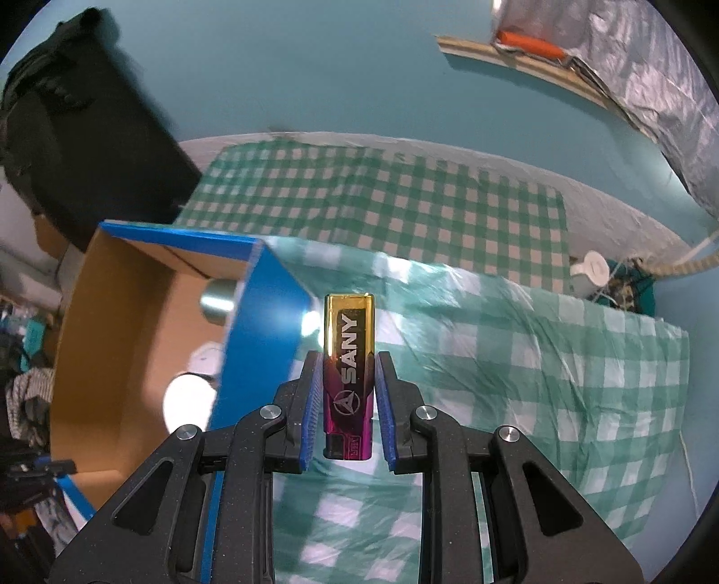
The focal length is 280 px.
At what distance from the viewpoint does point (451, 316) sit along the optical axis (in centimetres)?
22.4

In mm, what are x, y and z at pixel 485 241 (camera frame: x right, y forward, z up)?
(328, 597, 118)

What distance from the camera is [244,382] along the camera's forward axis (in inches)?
5.81

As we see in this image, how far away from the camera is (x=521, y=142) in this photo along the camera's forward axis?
1.702ft

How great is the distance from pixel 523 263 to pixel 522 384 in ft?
1.562

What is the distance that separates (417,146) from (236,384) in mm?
732

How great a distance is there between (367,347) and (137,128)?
1.151m

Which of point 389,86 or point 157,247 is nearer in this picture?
point 157,247

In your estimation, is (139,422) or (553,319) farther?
(139,422)

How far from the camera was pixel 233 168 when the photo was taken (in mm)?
810

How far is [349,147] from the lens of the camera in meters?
0.725

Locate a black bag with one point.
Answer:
(90, 135)

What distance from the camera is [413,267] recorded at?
0.799 feet

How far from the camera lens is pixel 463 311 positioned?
0.223m

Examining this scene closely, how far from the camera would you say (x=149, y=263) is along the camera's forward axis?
10.65 inches

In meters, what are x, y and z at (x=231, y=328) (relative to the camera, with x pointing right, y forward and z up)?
(-0.058, 0.129, -0.019)

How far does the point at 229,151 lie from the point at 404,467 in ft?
3.396

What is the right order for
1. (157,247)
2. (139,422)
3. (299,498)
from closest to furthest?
(299,498) < (157,247) < (139,422)
